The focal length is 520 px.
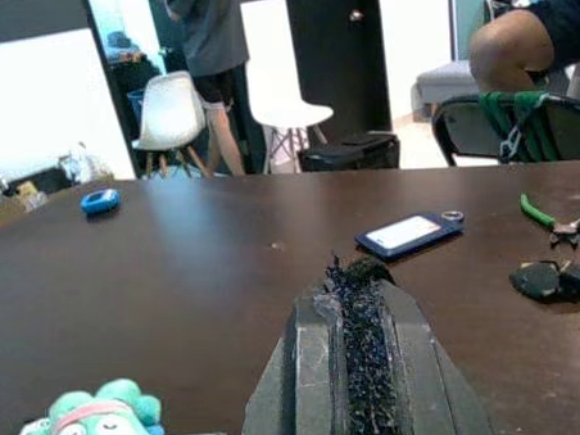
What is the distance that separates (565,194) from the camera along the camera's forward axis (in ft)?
1.777

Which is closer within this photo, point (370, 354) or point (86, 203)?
point (370, 354)

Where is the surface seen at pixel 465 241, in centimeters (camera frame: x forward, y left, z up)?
(50.3, -17.0, -2.4)

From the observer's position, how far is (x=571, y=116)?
0.861m

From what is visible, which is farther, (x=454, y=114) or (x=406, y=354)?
(x=454, y=114)

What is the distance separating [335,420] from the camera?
71 millimetres

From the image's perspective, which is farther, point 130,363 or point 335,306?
point 130,363

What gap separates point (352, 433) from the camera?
0.070 m

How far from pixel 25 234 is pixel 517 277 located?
0.761 meters

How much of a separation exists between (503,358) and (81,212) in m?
0.746

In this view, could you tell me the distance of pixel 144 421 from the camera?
0.317 metres

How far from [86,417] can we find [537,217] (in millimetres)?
427

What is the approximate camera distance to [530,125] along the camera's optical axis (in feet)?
2.994

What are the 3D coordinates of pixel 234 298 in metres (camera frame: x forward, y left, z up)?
(0.489, 0.053, -0.076)

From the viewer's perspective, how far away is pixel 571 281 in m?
0.392

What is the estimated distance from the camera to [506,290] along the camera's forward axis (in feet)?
1.354

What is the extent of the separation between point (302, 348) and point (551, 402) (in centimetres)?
27.3

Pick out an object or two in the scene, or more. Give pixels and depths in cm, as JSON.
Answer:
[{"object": "plush charm", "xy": [94, 433], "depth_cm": 28.2}]
